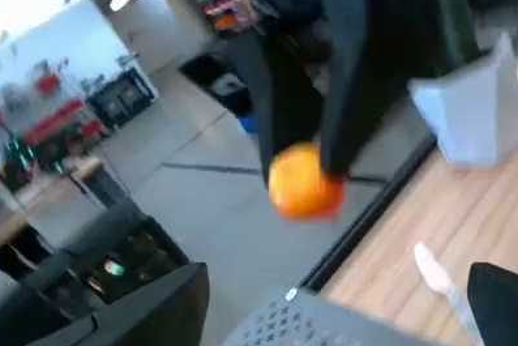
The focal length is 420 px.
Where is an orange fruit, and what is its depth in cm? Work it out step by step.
Position in the image: (303, 183)
Edge pixels: (305, 142), (305, 220)
Size in pixels = 220 − 142 = 78 px
Actual size ≈ 3.2 cm
Depth = focal length × actual size ÷ size in pixels = 420 × 3.2 ÷ 78 = 17.2 cm
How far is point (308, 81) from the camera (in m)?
0.217
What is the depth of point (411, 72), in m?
0.182
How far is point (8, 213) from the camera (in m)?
2.411
